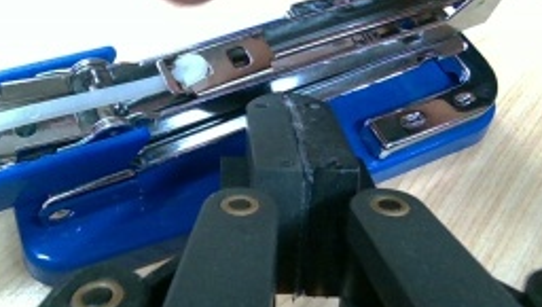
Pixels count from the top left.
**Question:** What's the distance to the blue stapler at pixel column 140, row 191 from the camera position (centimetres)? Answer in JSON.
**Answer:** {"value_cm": 10.2}

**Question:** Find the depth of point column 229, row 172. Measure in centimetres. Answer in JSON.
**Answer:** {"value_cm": 8.6}

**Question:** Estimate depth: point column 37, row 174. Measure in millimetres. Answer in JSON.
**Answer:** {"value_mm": 82}

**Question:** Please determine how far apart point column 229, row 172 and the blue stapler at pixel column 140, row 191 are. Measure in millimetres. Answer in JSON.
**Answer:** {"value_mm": 28}

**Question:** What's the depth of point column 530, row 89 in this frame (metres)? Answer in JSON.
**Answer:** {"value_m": 0.156}

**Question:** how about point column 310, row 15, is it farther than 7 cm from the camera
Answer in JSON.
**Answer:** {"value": true}

